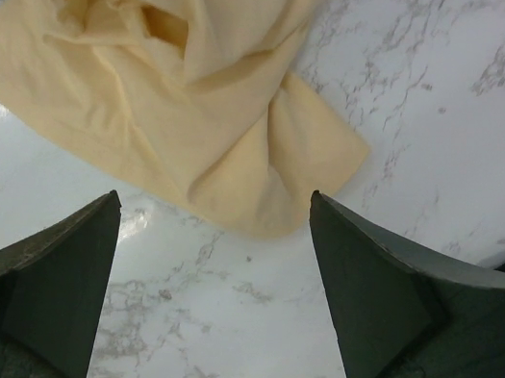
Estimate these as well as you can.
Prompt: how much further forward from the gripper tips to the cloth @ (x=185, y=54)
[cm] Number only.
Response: 13.0

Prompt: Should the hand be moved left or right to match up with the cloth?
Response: left

